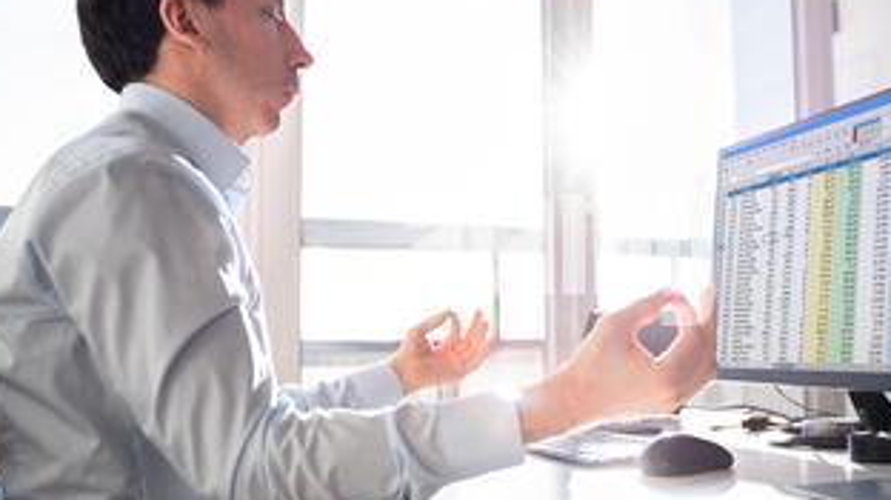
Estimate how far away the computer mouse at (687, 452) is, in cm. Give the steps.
Endpoints: (640, 456), (733, 456)
Real size ≈ 10.9 cm
Apparent size = 733 − 640 = 93 px
Focal length ≈ 910 px
Depth = focal length × real size / apparent size = 910 × 10.9 / 93 = 106.7 cm
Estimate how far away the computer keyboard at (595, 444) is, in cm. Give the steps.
Endpoints: (529, 450), (678, 429)
Real size ≈ 22.7 cm
Apparent size = √((678 − 529)² + (450 − 429)²) = 150 px
Depth = focal length × real size / apparent size = 910 × 22.7 / 150 = 137.7 cm
